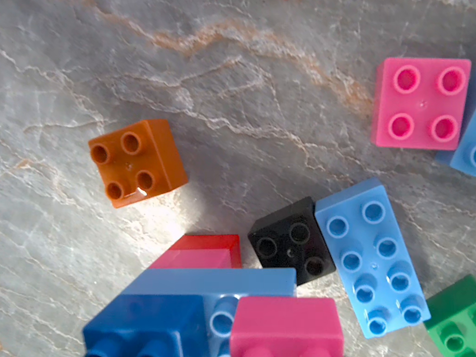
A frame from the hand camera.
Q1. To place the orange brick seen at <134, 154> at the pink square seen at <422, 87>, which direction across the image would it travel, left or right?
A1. Right.

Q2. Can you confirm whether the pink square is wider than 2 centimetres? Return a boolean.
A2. True

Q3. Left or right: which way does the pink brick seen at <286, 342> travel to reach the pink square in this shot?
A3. Right.

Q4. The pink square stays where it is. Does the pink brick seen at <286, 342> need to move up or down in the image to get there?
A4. Up.

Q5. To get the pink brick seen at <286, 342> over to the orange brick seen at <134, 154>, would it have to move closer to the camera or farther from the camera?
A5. Farther.

